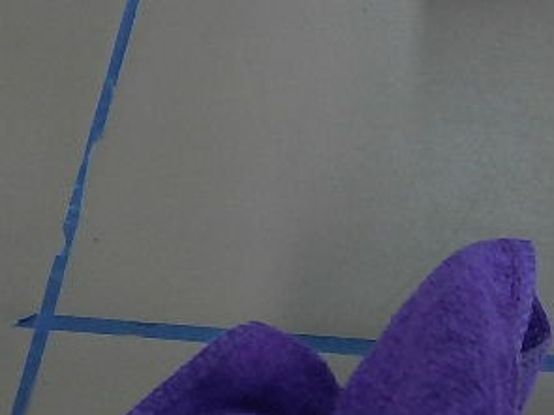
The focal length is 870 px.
[INFO] the spot at (158, 166) depth estimate: 58.1 cm
[INFO] the spot at (53, 175) distance from lens: 59.2 cm
[INFO] the spot at (278, 267) distance to camera: 53.3 cm
[INFO] camera depth of the spot at (301, 81): 59.1 cm
